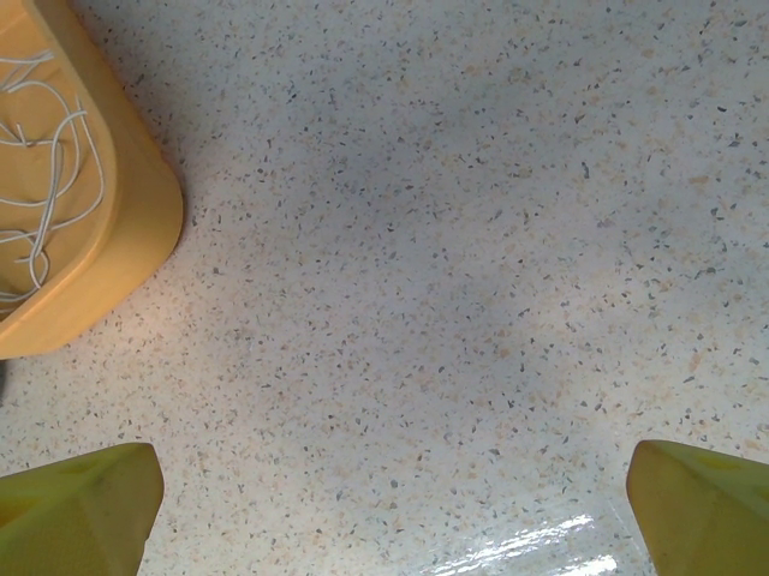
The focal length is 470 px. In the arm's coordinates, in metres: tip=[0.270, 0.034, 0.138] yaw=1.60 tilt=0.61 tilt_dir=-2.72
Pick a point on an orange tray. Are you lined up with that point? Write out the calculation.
Orange tray: pixel (120, 240)
Going straight down, the gripper lands at: (464, 394)
Gap right in the image ≈ -0.144 m
Gap up in the image ≈ 0.070 m
Image right, in the arm's axes = (cos(yaw), sin(yaw)) = (cos(1.60), sin(1.60)) = (-0.029, 1.000)
Image up, in the arm's axes = (-sin(yaw), cos(yaw)) = (-1.000, -0.029)
Move = gap right × image right + gap up × image up = -0.144 × (-0.029, 1.000) + 0.070 × (-1.000, -0.029) = (-0.066, -0.146) m
Target = tip + move = (0.270, 0.034) + (-0.066, -0.146) = (0.204, -0.112) m
Distance to move = √((-0.066)² + (-0.146)²) = 0.160 m
Lined up (within 0.02 m)? 0.160 ≥ 0.02, so no
